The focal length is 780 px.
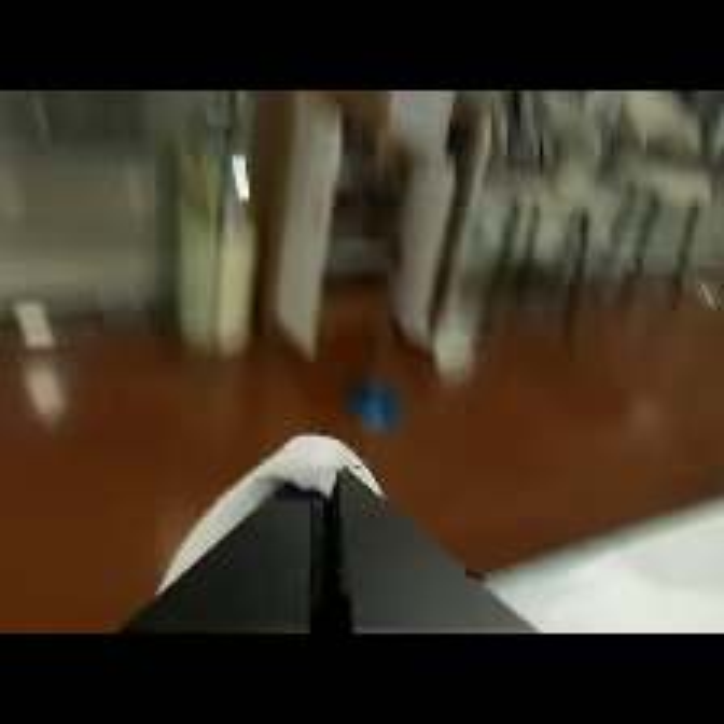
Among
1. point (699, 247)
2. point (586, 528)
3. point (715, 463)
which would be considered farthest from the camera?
point (699, 247)

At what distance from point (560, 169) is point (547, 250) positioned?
483 millimetres

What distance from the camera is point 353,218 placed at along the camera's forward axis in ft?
9.507

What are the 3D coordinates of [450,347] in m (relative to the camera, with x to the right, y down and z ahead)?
(0.485, -0.114, 3.309)

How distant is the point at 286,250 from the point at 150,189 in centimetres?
51.2

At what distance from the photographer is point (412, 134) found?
8.240 ft

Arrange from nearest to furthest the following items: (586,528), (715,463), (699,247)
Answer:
1. (586,528)
2. (715,463)
3. (699,247)

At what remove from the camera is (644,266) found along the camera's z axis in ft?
13.555

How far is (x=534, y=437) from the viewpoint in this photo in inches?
111.88

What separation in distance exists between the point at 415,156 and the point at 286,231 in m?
0.503

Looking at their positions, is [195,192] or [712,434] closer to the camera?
[195,192]

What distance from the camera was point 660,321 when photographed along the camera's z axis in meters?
3.957

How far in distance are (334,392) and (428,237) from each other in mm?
659

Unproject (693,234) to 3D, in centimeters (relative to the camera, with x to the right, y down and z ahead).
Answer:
(192.7, -75.8, 419.5)

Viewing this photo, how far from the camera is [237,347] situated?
9.579 ft

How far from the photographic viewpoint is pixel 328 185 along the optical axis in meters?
2.438

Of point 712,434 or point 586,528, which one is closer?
point 586,528

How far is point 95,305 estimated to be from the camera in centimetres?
277.0

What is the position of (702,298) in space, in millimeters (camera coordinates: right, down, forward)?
(2051, -423, 4347)

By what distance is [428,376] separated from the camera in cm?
303.2

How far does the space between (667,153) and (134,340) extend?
264.7 cm

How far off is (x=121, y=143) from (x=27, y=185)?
327mm
